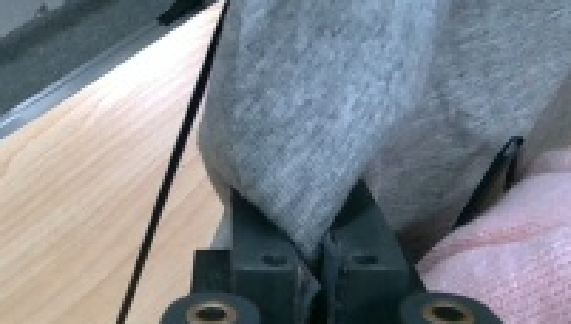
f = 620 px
**Verify: the spot at (433, 89) has smaller depth from the camera than the spot at (365, 129).**
nope

**Please compare the spot at (526, 314) and the spot at (472, 12) and say which is nearer to the camera.**
the spot at (526, 314)

**How far does the spot at (41, 44) lie from the point of view of this shot, in centimetres?**
about 132.9 cm

**Q: distance between the spot at (24, 41) and the spot at (526, 314), in centimetres?**
about 140.4 cm

**ok so the spot at (24, 41) and the spot at (83, 319), which one is further away from the camera in this shot**
the spot at (24, 41)

